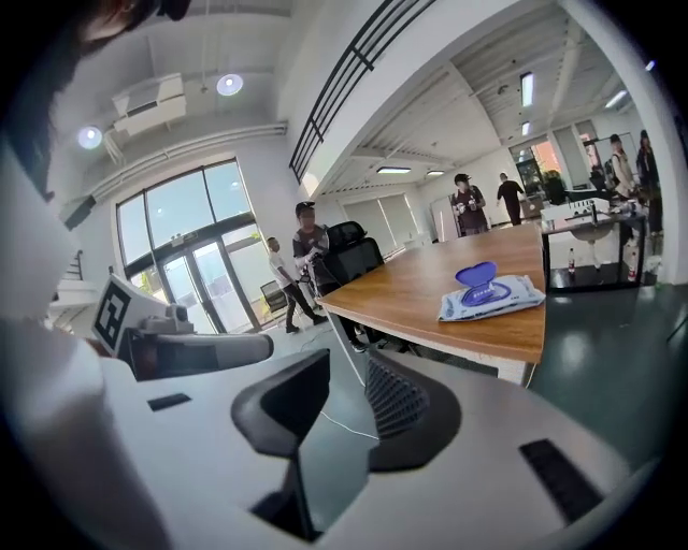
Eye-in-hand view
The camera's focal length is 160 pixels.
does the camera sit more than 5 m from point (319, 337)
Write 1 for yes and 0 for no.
0

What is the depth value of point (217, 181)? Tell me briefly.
Point (217, 181) has a depth from the camera of 3.25 m.

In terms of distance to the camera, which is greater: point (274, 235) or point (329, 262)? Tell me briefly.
Of the pair point (274, 235) and point (329, 262), the one farther out is point (274, 235).

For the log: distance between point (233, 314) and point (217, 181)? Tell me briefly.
The distance separating point (233, 314) and point (217, 181) is roughly 3.44 m.

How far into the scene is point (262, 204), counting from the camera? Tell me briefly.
Point (262, 204) sits 3.59 m from the camera.

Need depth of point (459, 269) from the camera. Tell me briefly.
The camera is separated from point (459, 269) by 0.55 m.

